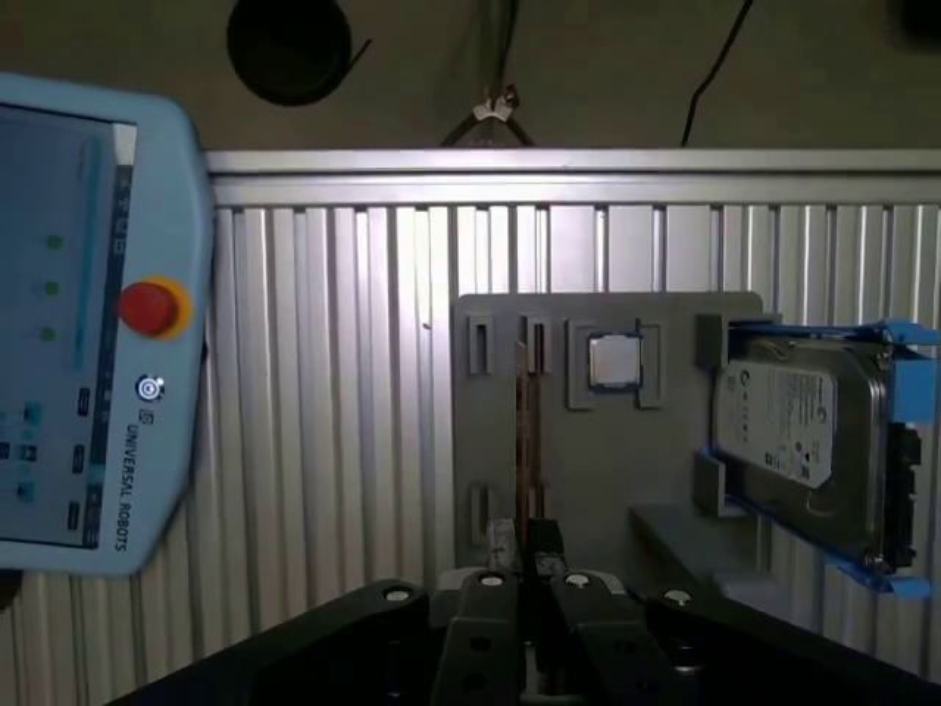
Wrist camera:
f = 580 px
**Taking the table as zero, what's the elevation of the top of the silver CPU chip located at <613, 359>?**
1.9 cm

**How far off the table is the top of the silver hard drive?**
15.7 cm

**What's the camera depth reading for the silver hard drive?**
28.9 cm

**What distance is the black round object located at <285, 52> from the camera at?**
111.6 cm

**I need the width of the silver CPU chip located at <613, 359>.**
3.4 cm

